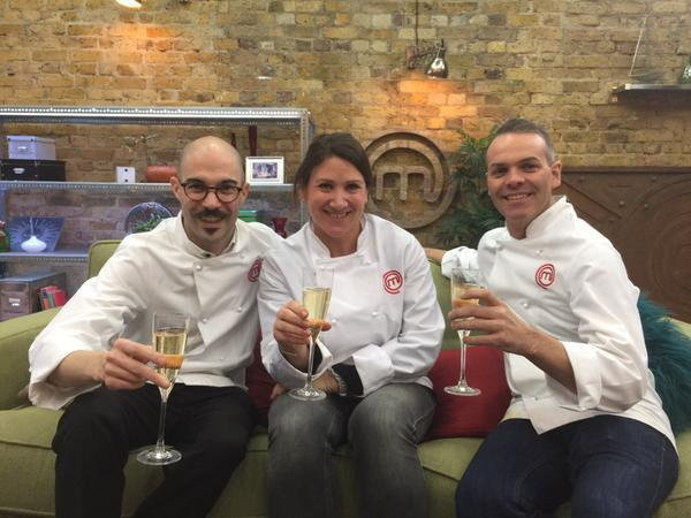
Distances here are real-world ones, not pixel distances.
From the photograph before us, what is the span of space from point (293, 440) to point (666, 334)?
51.1 inches

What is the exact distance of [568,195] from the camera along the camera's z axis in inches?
173

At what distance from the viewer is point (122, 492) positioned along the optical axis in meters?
1.53

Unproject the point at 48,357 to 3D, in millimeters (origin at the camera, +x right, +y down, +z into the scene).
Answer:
(-847, 281, 1634)

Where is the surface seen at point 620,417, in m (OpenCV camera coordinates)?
(0.73, 0.42, 1.52)

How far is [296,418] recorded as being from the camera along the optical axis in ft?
5.32

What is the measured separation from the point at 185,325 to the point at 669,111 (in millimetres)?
4253

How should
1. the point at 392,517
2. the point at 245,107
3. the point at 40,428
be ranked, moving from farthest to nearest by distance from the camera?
the point at 245,107, the point at 40,428, the point at 392,517

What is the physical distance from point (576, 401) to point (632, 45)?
382 cm

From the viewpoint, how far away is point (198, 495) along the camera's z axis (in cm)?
159

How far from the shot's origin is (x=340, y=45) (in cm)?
435

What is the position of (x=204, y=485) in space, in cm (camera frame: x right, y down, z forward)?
(-39, 63, 159)

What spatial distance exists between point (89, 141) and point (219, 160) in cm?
308

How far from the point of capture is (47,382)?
166 centimetres

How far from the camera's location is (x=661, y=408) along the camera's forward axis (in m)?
1.70

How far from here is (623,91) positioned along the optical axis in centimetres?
427

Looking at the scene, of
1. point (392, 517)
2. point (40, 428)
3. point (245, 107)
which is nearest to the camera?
point (392, 517)

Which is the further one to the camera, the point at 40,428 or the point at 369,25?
the point at 369,25

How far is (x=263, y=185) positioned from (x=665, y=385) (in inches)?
114

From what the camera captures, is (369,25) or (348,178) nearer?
(348,178)

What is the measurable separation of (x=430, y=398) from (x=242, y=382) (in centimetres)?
68

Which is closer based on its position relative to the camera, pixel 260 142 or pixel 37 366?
pixel 37 366

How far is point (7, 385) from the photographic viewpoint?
2.03 meters
